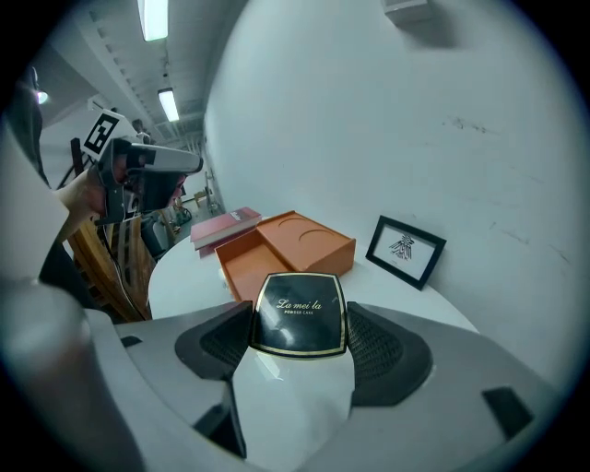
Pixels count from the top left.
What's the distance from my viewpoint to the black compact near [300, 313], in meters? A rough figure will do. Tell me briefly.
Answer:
Its depth is about 0.08m.
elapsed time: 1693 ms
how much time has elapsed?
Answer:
1693 ms
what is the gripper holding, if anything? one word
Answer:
compact
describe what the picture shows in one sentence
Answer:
A gripper holds a dark square compact with gold trim over a round white table that has an open orange box, a reddish book-like item and a black picture frame on it, with another gripper device held up at the left.
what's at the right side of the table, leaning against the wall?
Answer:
a black picture frame
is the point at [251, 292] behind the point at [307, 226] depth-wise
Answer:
No
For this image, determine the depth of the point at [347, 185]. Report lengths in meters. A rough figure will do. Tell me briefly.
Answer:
About 0.36m from the camera.
